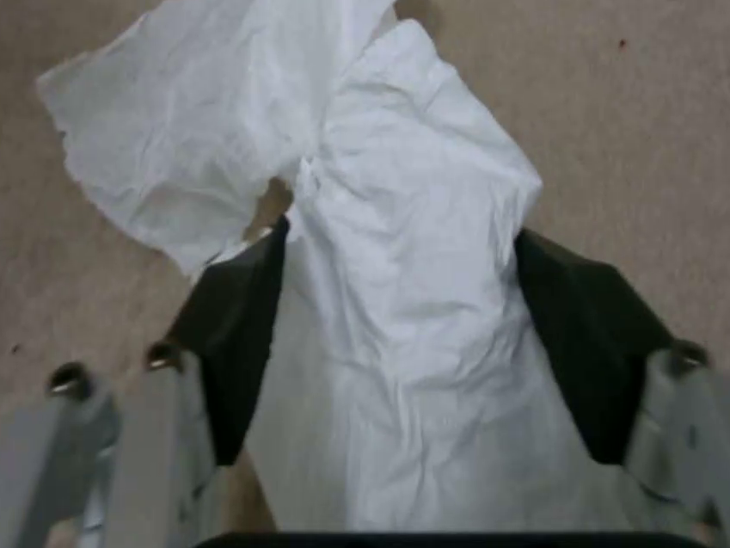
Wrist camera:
Depth to the crumpled white tissue at <407, 213>, please. No need to be exact.
13 centimetres from the camera.

Is the point at <424, 173> in excess of 10 centimetres from the lens? Reply YES or NO.
YES.

what is distance of the point at <250, 212> to the camera
No need to be exact.
The point at <250, 212> sits about 15 centimetres away.

what depth is the point at <171, 196> at
No need to be exact.
Estimated at 14 centimetres.

